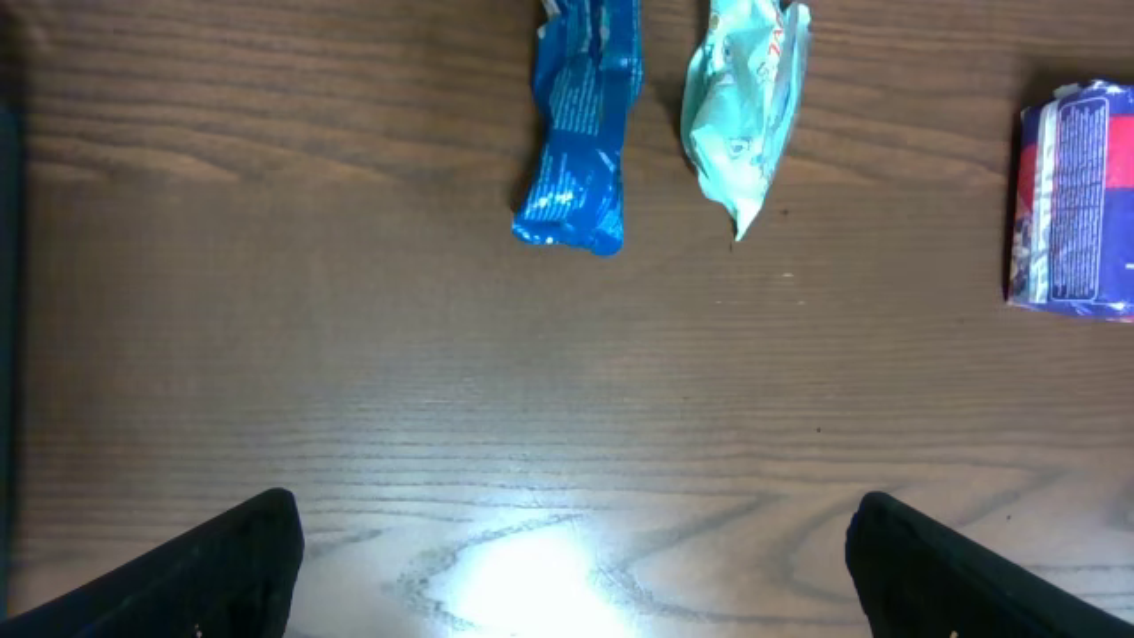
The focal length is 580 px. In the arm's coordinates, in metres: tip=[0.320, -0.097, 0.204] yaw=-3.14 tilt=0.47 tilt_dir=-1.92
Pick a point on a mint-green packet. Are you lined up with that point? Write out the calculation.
Mint-green packet: at (750, 55)
Where the gripper would land: (501, 376)
Error right in the image: about 0.117 m
Error up in the image: about 0.162 m
Image right, in the arm's axes = (cos(yaw), sin(yaw)) = (cos(-3.14), sin(-3.14)) = (-1.000, -0.002)
Image up, in the arm's axes = (-sin(yaw), cos(yaw)) = (0.002, -1.000)
Move = error right * image right + error up * image up = 0.117 * (-1.000, -0.002) + 0.162 * (0.002, -1.000) = (-0.117, -0.162) m
Target = tip + move = (0.320, -0.097) + (-0.117, -0.162) = (0.203, -0.259) m
Length of the move = sqrt((-0.117)^2 + (-0.162)^2) = 0.200 m
Lined up (within 0.02 m)? 0.200 >= 0.02, so no
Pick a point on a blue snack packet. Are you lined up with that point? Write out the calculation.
Blue snack packet: at (1072, 224)
Where the gripper would land: (501, 376)
Error right in the image: about 0.306 m
Error up in the image: about 0.085 m
Image right, in the arm's axes = (cos(yaw), sin(yaw)) = (cos(-3.14), sin(-3.14)) = (-1.000, -0.002)
Image up, in the arm's axes = (-sin(yaw), cos(yaw)) = (0.002, -1.000)
Move = error right * image right + error up * image up = 0.306 * (-1.000, -0.002) + 0.085 * (0.002, -1.000) = (-0.306, -0.086) m
Target = tip + move = (0.320, -0.097) + (-0.306, -0.086) = (0.014, -0.183) m
Length of the move = sqrt((-0.306)^2 + (-0.086)^2) = 0.318 m
Lined up (within 0.02 m)? 0.318 >= 0.02, so no
